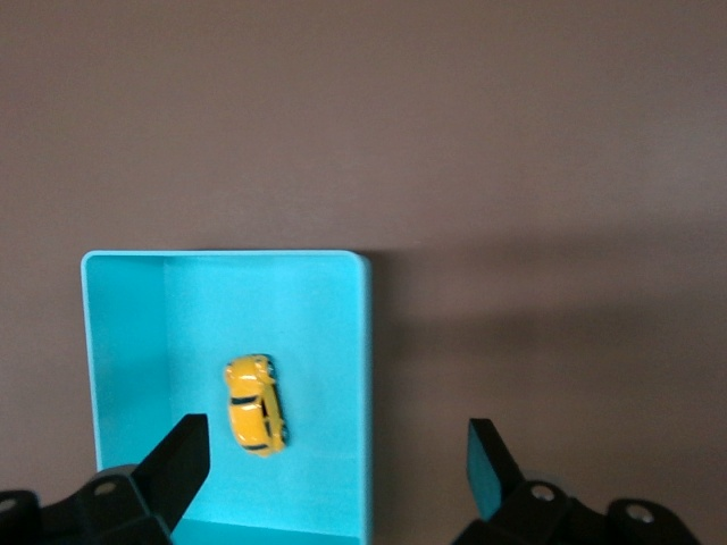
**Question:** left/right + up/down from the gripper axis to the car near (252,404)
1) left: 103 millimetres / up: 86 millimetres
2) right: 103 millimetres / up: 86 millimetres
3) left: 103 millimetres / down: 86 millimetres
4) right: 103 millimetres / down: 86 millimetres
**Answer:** 3

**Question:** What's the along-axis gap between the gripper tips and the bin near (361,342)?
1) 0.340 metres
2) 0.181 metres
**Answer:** 2

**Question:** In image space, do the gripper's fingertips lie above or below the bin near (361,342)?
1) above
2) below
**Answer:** 2

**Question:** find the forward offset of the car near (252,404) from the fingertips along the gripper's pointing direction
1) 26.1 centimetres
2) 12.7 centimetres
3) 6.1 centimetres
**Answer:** 1

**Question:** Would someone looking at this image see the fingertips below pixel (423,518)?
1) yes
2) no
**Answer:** 2

